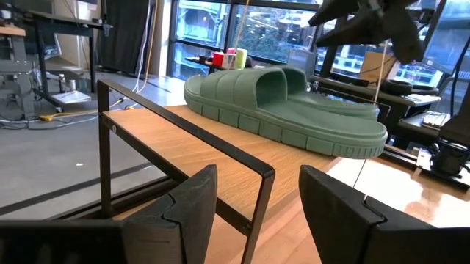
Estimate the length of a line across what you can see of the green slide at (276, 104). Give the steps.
Physical size ≈ 20.7 cm
Edge pixels: (194, 76), (385, 141)
Size in the image = √((385 - 194)² + (141 - 76)²) = 202 px
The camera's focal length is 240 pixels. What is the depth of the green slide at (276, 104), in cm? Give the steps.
Depth = focal length × physical size / size in the image = 240 × 20.7 / 202 = 24.6 cm
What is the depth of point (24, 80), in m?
2.28
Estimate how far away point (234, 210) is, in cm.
13.4
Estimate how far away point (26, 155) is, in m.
1.78
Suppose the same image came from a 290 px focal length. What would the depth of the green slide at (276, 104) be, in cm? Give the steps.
Depth = focal length × physical size / size in the image = 290 × 20.7 / 202 = 29.7 cm
